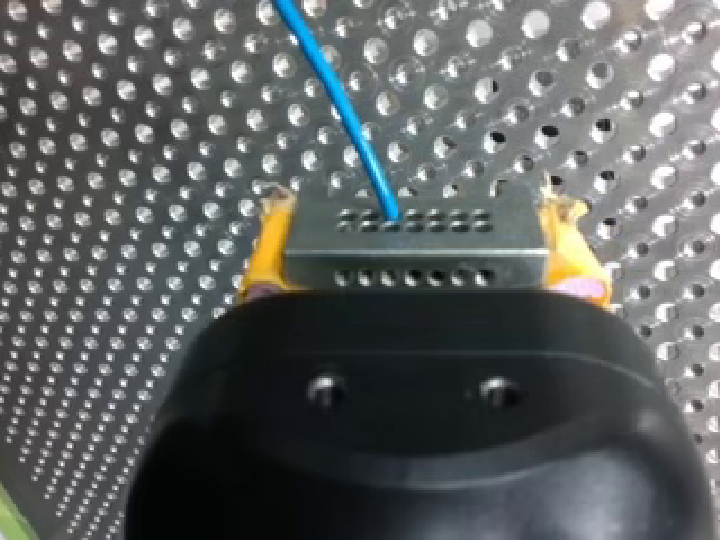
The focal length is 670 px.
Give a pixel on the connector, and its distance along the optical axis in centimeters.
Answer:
(412, 230), 12.6 centimeters

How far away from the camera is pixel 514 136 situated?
0.26 m

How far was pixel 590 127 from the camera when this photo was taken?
0.803 feet

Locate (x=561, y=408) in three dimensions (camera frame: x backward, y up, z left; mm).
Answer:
(-73, -15, -22)

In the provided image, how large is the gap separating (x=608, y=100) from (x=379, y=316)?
18.5 cm

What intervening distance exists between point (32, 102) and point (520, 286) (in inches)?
11.74

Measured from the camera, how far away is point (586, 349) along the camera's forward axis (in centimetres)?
8.2

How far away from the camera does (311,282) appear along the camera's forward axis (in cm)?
12.2

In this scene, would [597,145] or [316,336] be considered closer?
[316,336]

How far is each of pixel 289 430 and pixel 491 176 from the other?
8.39 inches

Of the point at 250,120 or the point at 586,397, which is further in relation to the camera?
the point at 250,120

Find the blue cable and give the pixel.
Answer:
(349, 113)

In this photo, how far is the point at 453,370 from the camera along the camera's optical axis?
0.258 feet

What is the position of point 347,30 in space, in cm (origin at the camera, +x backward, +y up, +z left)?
(-25.8, 9.1, 0.5)

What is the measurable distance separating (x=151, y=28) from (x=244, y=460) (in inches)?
10.14

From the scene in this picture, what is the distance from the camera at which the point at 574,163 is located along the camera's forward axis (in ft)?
0.84

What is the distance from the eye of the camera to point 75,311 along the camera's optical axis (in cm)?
40.8

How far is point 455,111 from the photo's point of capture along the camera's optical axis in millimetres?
259
